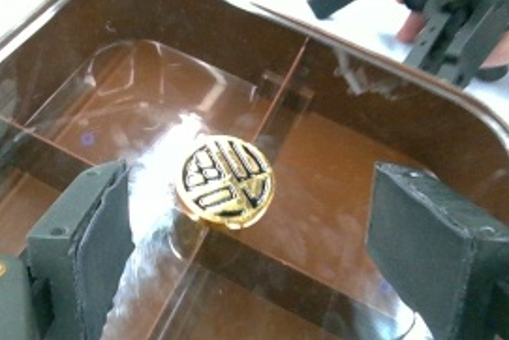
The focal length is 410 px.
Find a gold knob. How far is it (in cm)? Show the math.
Pixel: (226, 179)
Edges: (181, 168), (273, 195)
Size in the image = √((273 − 181)² + (195 − 168)²) = 96 px
Physical size ≈ 3.1 cm
Distance = focal length × physical size ÷ size in the image = 410 × 3.1 ÷ 96 = 13.2 cm
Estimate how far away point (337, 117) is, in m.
0.251
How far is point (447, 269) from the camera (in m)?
0.073
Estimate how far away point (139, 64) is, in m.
0.263
